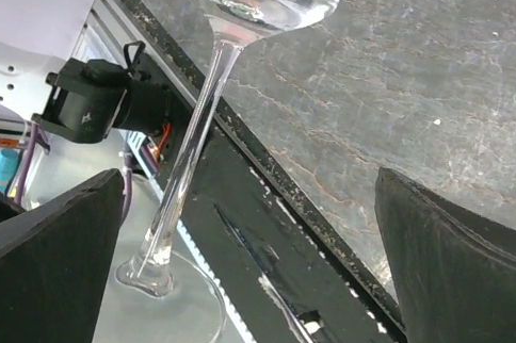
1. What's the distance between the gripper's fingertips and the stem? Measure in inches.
2.3 inches
